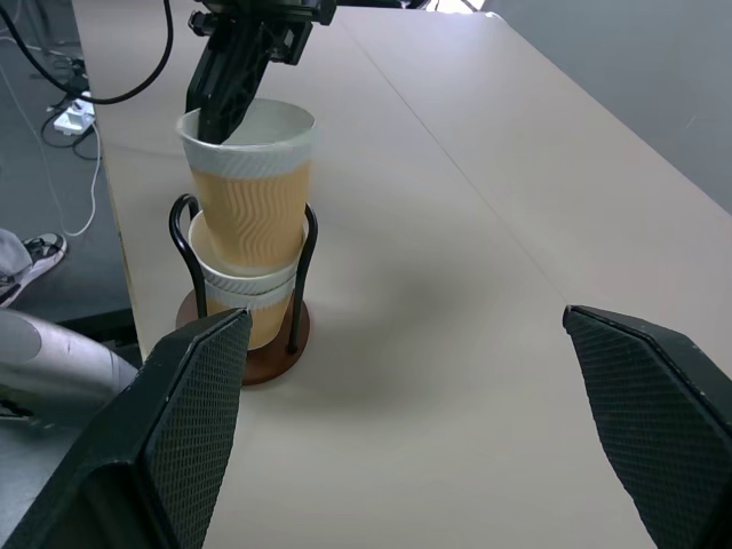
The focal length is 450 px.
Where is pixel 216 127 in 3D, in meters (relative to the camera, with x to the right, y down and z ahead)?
(-0.081, -0.083, 0.252)

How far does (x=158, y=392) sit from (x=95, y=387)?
51.9cm

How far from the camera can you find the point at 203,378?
0.075 m

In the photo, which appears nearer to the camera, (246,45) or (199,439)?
(199,439)

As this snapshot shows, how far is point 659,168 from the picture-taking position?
28.87 inches

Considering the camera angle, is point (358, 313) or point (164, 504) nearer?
point (164, 504)

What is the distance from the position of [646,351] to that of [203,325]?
0.079m

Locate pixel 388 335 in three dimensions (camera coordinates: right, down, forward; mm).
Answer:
(25, 54, 400)

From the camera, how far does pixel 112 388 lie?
1.707 feet

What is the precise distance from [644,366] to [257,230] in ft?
0.694

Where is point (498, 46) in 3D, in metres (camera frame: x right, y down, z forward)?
(0.277, -0.461, 0.898)

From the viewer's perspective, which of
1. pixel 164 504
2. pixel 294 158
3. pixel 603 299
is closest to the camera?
pixel 164 504

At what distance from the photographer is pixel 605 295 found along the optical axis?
0.499m

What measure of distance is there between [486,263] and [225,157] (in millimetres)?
340

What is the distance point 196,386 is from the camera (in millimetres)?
72

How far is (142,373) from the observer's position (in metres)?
0.070

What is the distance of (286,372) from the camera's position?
358mm

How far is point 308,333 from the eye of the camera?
380 mm

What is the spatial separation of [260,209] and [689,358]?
0.683 ft

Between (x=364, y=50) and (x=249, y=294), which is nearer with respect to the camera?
(x=249, y=294)

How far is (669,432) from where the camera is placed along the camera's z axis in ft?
0.226

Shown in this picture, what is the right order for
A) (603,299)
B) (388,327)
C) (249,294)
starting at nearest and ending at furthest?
(249,294) → (388,327) → (603,299)

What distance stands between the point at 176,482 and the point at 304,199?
0.705 ft
